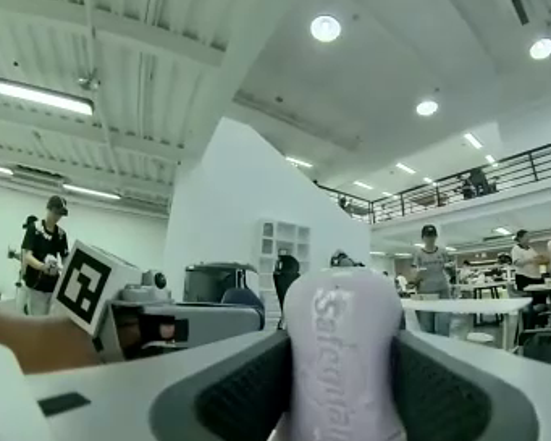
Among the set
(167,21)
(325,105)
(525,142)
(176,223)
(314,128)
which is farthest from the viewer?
(314,128)

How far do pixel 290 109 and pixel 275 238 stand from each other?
419.8 cm

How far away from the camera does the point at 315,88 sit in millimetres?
5627

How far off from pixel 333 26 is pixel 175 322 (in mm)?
5147

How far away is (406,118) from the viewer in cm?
590.7

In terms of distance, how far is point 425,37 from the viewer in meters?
3.672

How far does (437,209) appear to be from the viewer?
5433 mm

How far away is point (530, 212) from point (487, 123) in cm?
266.1

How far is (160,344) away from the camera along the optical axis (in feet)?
0.682

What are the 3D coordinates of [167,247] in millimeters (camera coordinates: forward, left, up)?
(2948, 1306, -327)

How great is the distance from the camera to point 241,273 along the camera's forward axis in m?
2.662

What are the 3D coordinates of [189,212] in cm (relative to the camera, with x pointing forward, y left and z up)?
(318.9, 110.4, 9.9)

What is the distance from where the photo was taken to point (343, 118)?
6.428 meters

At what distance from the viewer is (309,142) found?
24.465 ft

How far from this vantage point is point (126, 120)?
2.789 m

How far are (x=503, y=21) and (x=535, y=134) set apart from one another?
2.730 meters

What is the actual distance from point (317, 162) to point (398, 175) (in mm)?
2894

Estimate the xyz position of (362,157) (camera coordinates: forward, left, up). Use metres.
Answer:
(7.745, -2.912, 2.181)

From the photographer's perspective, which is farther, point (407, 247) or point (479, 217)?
point (407, 247)

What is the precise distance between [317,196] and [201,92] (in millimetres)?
3068

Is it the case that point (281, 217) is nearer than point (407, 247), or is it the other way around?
point (281, 217)

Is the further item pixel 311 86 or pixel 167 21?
pixel 311 86

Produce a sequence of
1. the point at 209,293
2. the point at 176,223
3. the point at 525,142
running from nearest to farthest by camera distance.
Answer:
1. the point at 209,293
2. the point at 176,223
3. the point at 525,142
